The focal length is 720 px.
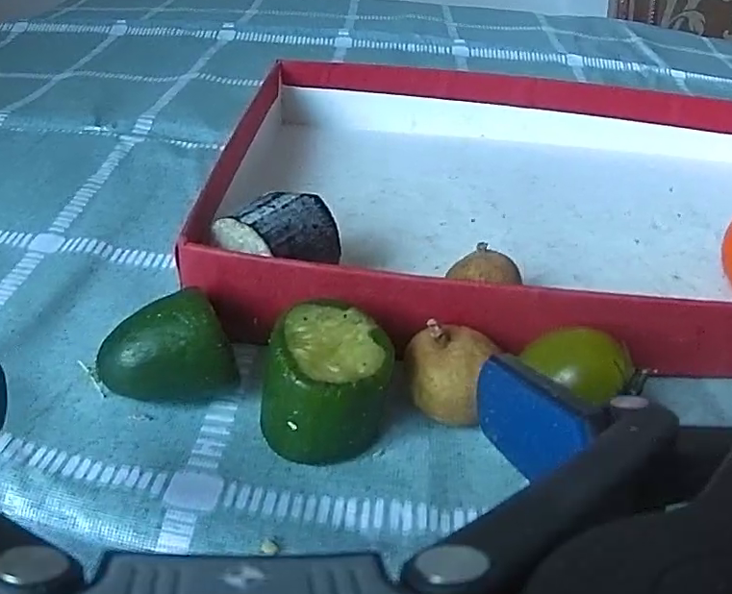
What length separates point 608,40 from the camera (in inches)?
23.17

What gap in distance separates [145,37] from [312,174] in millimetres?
281

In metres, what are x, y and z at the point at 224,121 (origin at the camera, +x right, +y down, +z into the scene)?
(-0.075, -0.093, 0.368)

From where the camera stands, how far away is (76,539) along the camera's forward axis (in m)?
0.16

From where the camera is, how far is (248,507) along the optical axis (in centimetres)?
17.2

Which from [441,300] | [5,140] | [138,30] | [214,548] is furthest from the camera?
[138,30]

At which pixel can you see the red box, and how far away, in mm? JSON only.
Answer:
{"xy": [600, 309], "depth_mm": 203}

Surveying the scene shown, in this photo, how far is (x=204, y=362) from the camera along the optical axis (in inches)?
7.49

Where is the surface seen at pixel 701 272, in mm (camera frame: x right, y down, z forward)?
(141, -5, 277)

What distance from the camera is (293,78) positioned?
35.8 cm

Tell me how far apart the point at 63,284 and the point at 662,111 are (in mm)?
311

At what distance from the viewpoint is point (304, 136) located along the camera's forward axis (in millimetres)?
354

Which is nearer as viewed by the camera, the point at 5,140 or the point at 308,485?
the point at 308,485

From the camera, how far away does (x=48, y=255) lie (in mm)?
254

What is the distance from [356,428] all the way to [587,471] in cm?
10.2

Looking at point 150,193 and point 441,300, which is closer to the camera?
point 441,300

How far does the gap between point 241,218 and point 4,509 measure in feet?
0.36

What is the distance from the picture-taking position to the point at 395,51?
507 millimetres
